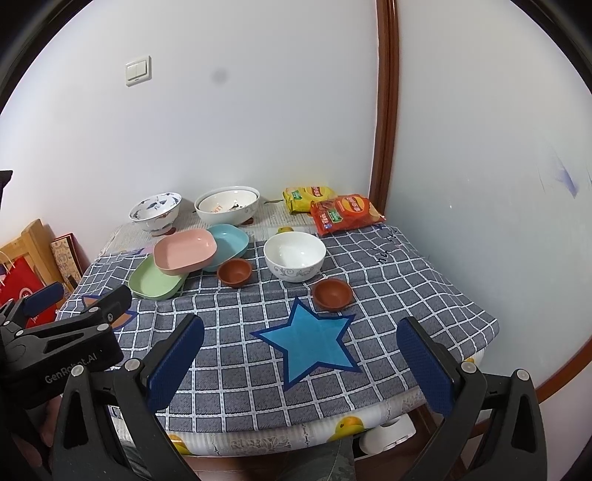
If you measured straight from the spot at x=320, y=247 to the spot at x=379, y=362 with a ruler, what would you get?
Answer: The 3D distance between the spot at x=320, y=247 and the spot at x=379, y=362 comes to 252 mm.
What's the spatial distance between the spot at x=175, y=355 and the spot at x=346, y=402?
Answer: As the crow flies, the spot at x=175, y=355 to the spot at x=346, y=402 is 271 mm.
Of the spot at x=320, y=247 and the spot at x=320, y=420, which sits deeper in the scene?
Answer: From the camera's viewpoint, the farther of the spot at x=320, y=247 and the spot at x=320, y=420 is the spot at x=320, y=247.
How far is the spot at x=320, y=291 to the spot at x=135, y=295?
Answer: In the real scene, the spot at x=320, y=291 and the spot at x=135, y=295 are separated by 389 mm, point to point.
